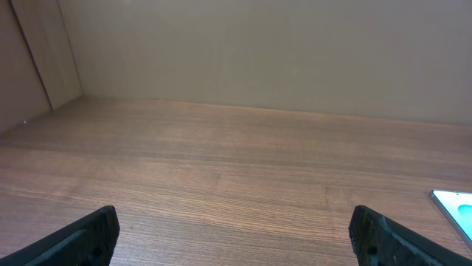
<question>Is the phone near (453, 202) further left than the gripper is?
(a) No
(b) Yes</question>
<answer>a</answer>
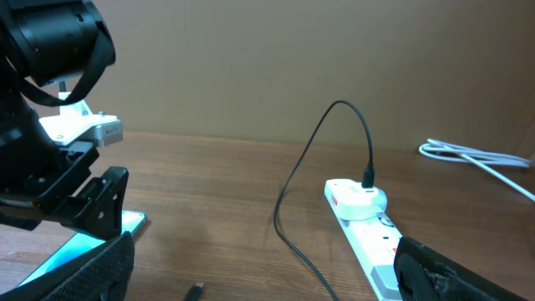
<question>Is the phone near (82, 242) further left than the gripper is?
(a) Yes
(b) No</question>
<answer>a</answer>
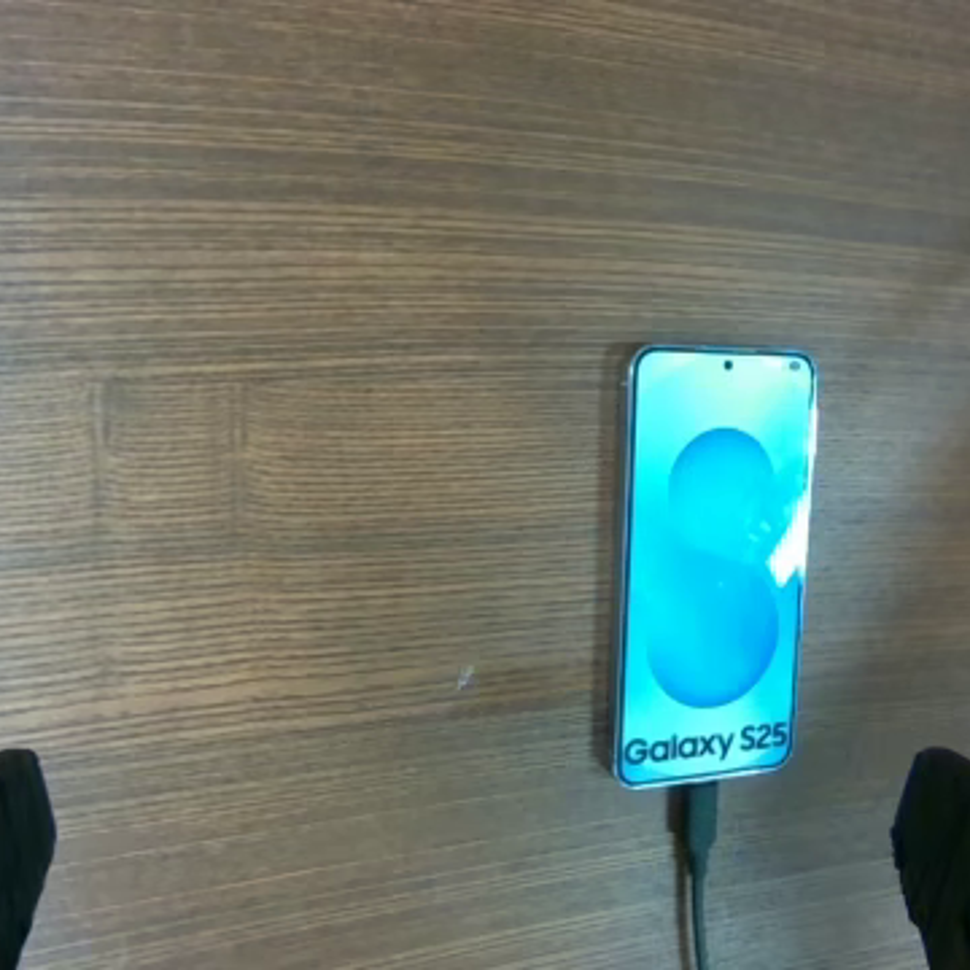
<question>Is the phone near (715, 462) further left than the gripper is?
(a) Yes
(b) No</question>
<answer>b</answer>
